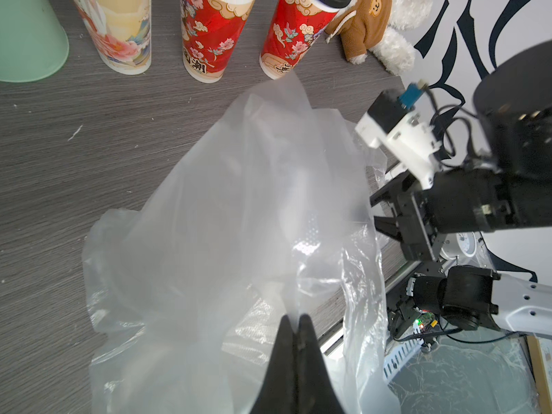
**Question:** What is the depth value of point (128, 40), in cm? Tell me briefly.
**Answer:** From the viewpoint of this photo, point (128, 40) is 26.2 centimetres away.

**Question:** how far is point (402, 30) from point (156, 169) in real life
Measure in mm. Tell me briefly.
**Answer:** The estimated distance from point (402, 30) to point (156, 169) is 678 millimetres.

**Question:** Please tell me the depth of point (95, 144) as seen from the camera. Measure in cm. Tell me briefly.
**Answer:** Point (95, 144) sits 29.2 centimetres from the camera.

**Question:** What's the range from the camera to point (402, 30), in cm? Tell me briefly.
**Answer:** From the lens, point (402, 30) is about 57.4 centimetres away.

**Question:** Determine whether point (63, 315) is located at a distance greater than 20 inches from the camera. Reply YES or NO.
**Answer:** NO.

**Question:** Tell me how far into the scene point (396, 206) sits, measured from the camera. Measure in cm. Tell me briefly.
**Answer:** The distance between the lens and point (396, 206) is 21.6 centimetres.

